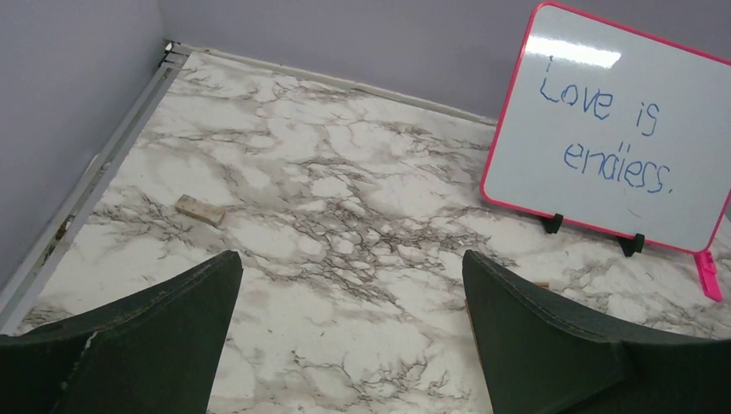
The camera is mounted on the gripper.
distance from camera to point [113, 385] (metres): 0.074
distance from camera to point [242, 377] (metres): 0.355
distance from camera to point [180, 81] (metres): 0.582
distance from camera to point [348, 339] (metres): 0.406
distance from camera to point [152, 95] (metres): 0.570
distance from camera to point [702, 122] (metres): 0.578
